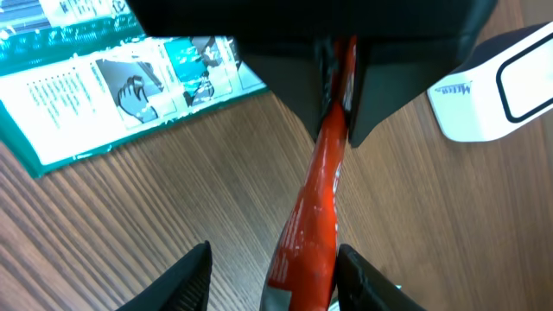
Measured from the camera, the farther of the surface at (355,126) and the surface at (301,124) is the surface at (301,124).
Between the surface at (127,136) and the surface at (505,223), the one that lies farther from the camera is the surface at (505,223).
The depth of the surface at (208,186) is 25 cm.
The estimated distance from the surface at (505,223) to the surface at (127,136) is 54 cm.
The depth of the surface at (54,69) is 18 cm.
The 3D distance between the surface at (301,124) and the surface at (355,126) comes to 18 cm.
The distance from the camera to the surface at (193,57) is 21 cm.
